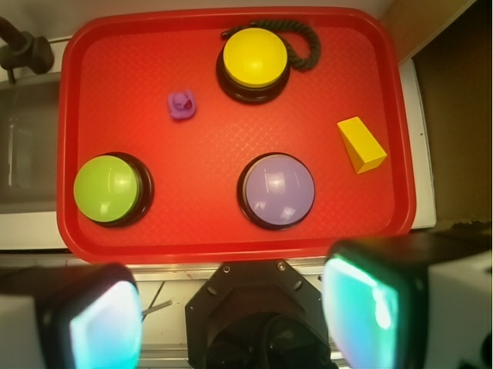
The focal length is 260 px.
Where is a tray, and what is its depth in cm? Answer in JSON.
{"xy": [232, 242], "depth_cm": 29.4}
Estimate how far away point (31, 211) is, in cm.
30.7
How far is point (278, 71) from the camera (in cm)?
27.4
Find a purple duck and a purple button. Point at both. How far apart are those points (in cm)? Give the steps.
Purple duck: pixel (182, 105), depth ≈ 29.4 cm
Purple button: pixel (276, 189), depth ≈ 27.2 cm
Offset in the image plane ≈ 14.4 cm
Depth offset = 29.4 - 27.2 = 2.2 cm
Distance = sqrt(offset in the image plane^2 + depth offset^2) = sqrt(14.4^2 + 2.2^2) = 14.6 cm
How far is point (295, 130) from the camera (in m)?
0.31
